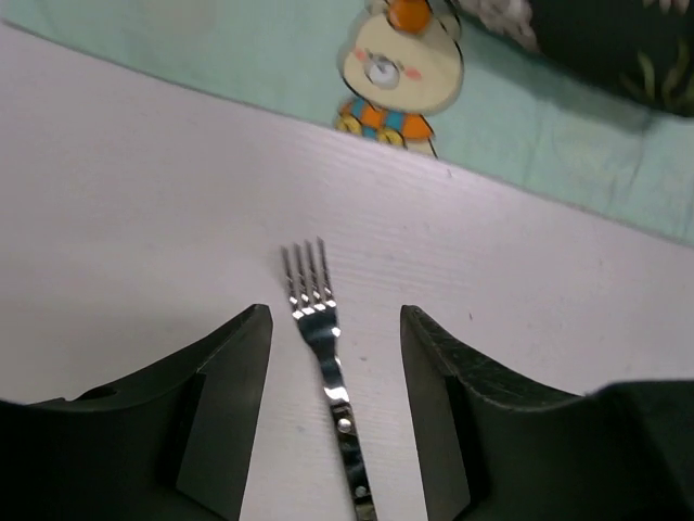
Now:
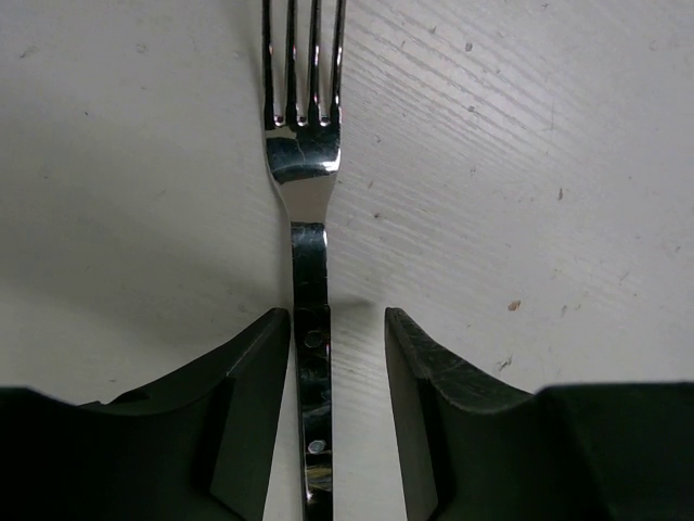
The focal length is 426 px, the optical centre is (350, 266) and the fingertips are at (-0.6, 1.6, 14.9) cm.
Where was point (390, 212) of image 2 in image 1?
[370, 354]
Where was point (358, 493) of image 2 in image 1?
out of view
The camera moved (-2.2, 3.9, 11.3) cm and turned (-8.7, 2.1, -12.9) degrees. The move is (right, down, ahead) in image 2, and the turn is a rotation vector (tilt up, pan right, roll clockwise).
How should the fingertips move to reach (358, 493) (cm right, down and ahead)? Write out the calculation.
Match in image 1: out of view, so can't triangulate
Depth by eye ~ 18.3 cm
Right of the camera = (x - centre x) * depth / focal length = (358 - 350) * 18.3 / 426 = 0.3 cm
Down from the camera = (y - centre y) * depth / focal length = (493 - 266) * 18.3 / 426 = 9.8 cm
From the fingertips = (right, down, depth) - fingertips = (0.3, 9.8, 18.3) - (-0.6, 1.6, 14.9) = (0.9, 8.2, 3.4) cm
Between the fingers? no
